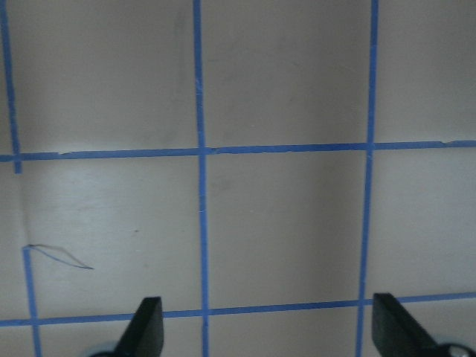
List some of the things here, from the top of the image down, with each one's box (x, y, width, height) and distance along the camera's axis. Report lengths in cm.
- blue tape: [375, 141, 101, 9], 50.1 cm
- blue tape: [0, 155, 13, 7], 45.7 cm
- thin blue thread: [22, 247, 20, 110], 48.3 cm
- blue tape: [22, 247, 15, 71], 48.6 cm
- blue tape: [398, 292, 78, 11], 54.2 cm
- blue tape: [210, 300, 148, 15], 52.9 cm
- blue tape: [163, 309, 40, 9], 51.3 cm
- blue tape: [38, 314, 96, 11], 50.5 cm
- blue tape: [0, 319, 32, 8], 49.5 cm

